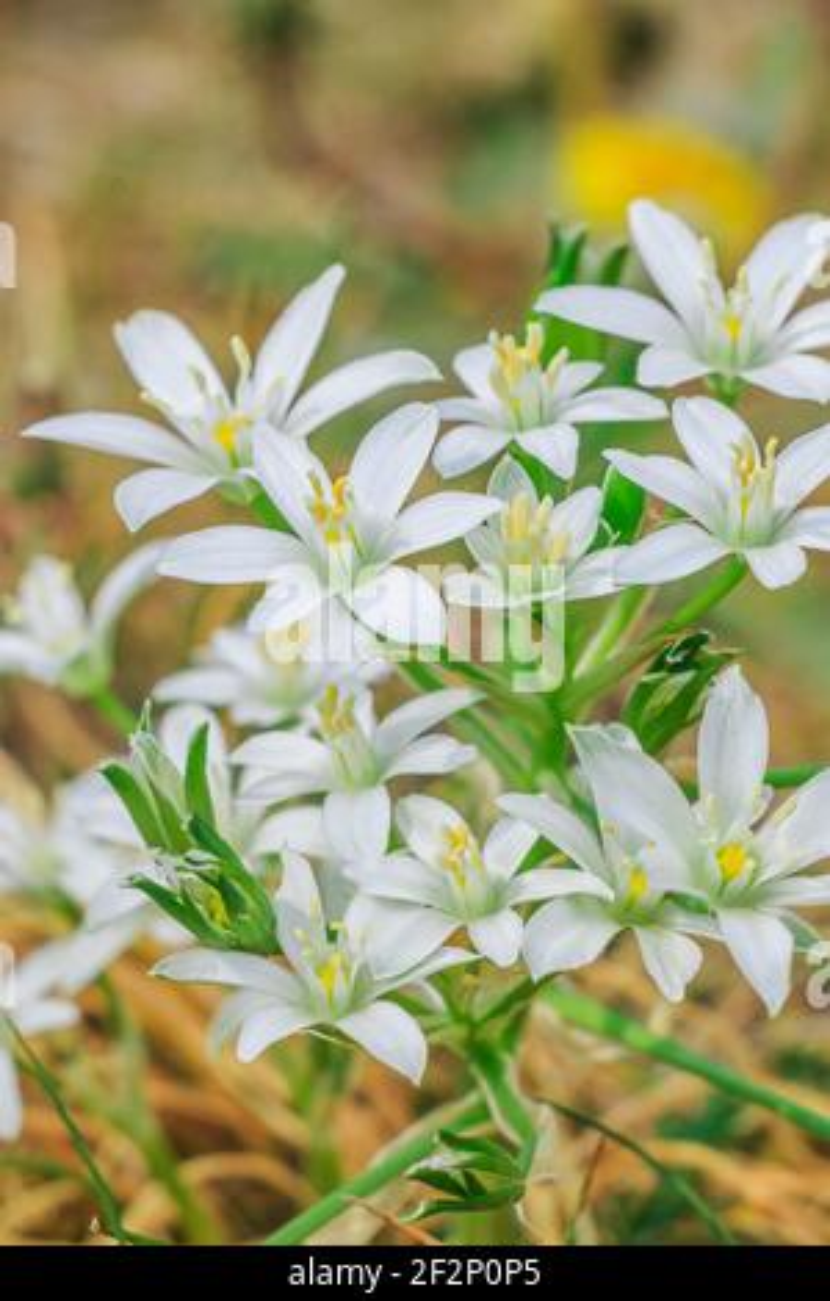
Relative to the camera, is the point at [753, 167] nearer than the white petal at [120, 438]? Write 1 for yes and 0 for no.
0
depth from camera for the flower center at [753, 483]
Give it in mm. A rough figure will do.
292
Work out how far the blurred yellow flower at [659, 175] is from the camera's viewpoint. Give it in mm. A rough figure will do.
553
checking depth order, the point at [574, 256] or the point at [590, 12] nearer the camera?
point at [574, 256]
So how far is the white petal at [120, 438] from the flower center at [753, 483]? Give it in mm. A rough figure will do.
62
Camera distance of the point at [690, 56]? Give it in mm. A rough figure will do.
659
